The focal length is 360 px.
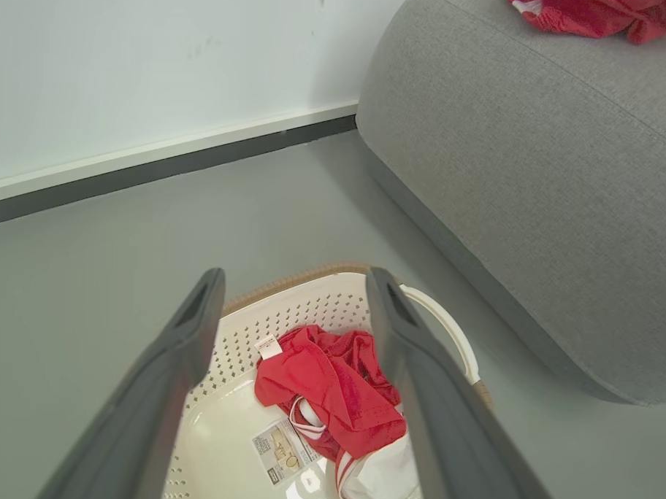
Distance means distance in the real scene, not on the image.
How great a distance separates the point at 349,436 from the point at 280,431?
0.286ft

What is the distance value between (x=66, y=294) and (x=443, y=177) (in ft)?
1.763

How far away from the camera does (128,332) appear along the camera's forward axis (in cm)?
43.8

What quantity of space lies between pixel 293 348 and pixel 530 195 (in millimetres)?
315

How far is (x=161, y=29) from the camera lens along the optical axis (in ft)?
1.453

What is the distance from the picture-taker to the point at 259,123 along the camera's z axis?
2.086 ft

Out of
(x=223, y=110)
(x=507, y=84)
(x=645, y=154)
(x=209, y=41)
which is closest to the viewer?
(x=645, y=154)

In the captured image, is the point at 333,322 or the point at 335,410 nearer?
the point at 335,410

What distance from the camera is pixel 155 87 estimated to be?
1.607ft

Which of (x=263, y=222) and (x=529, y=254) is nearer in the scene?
(x=529, y=254)

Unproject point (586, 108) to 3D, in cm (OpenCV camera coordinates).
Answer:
(24.2, -13.5, 36.2)

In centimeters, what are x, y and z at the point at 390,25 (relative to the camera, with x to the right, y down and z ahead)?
(7.8, -30.8, 50.4)

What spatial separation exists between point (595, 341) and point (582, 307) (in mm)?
41

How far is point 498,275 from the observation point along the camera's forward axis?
47.7cm

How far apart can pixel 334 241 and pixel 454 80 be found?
284 mm

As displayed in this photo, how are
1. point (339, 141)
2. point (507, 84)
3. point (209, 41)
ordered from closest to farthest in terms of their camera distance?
1. point (507, 84)
2. point (209, 41)
3. point (339, 141)

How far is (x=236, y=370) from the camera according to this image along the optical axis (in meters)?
0.404

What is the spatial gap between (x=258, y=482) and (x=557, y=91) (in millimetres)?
516

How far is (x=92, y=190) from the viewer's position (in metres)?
0.535

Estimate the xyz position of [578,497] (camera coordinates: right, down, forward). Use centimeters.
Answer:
(31.0, 31.4, 44.5)

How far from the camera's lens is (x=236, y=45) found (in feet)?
1.694

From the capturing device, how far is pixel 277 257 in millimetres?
559

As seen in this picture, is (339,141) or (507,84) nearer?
(507,84)
